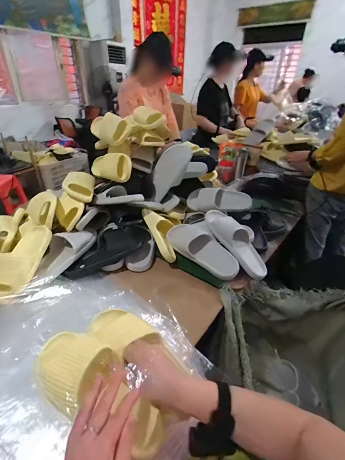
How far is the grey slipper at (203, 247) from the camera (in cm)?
77.7
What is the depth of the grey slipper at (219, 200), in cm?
97.9
